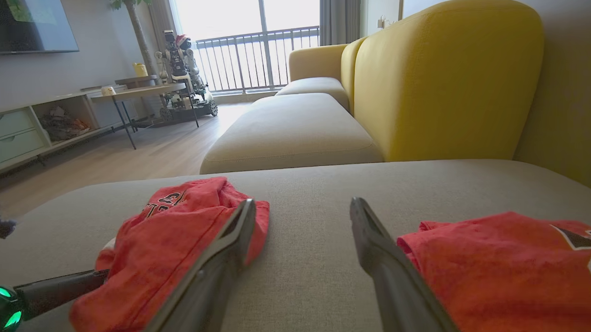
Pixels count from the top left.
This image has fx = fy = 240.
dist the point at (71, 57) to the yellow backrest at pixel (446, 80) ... 132.2 in
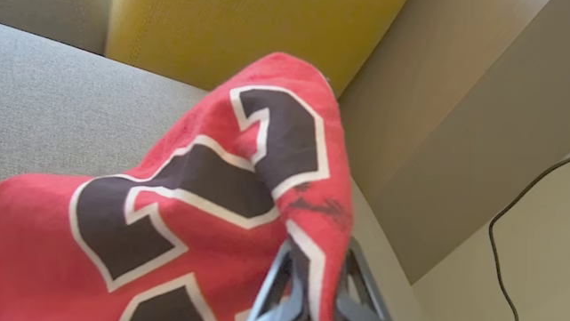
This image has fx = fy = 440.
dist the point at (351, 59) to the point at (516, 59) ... 8.2 in
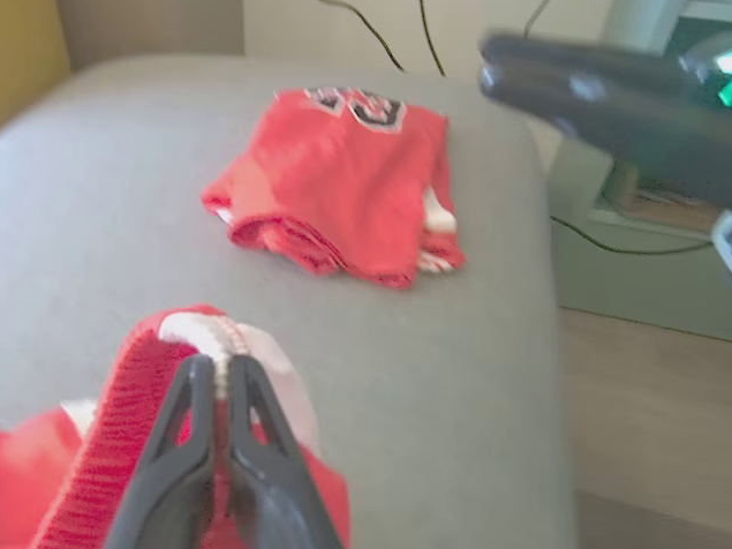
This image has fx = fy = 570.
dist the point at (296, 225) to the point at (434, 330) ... 4.4 in
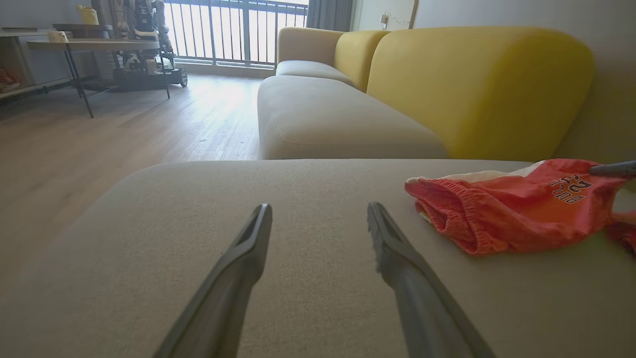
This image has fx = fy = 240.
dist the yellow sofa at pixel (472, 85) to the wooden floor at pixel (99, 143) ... 69.9 in
